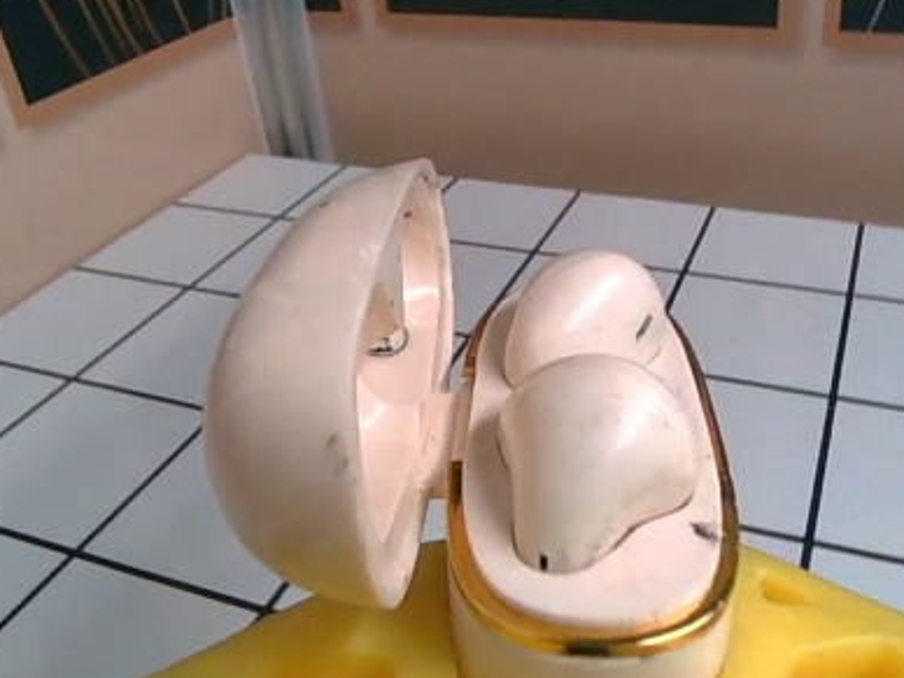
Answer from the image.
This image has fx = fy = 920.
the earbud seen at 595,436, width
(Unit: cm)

approx. 1.4 centimetres

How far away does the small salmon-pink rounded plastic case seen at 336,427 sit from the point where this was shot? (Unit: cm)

approx. 6.0 centimetres

